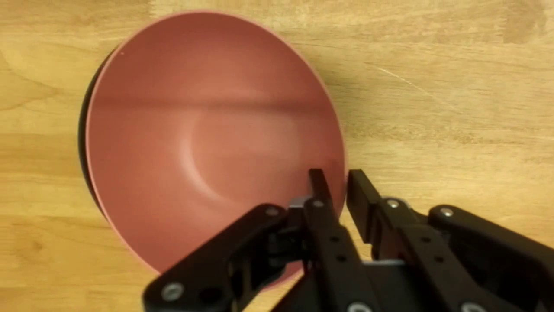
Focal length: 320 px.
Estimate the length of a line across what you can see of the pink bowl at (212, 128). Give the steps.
Real size: about 16.5 cm
Opposite edges: (87, 169), (326, 91)
Apparent size = sqrt((326 - 87)^2 + (169 - 91)^2) = 251 px
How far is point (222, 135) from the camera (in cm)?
25.2
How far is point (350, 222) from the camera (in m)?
0.279
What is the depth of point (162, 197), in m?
0.244
